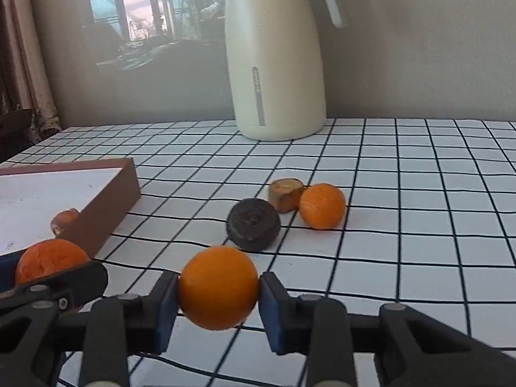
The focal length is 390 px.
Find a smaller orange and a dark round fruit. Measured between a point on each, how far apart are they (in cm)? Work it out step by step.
Smaller orange: at (322, 204), depth: about 30.3 cm
Dark round fruit: at (253, 224), depth: about 30.1 cm
Offset in the image plane: about 5.8 cm
Depth offset = 30.3 - 30.1 = 0.2 cm
Total distance = sqrt(offset in the image plane^2 + depth offset^2) = sqrt(5.8^2 + 0.2^2) = 5.8 cm
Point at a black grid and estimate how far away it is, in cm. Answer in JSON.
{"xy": [511, 233], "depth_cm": 25.3}
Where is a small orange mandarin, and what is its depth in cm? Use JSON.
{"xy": [49, 257], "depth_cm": 18.0}
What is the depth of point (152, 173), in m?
0.491
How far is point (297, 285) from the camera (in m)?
0.260
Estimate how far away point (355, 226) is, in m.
0.314
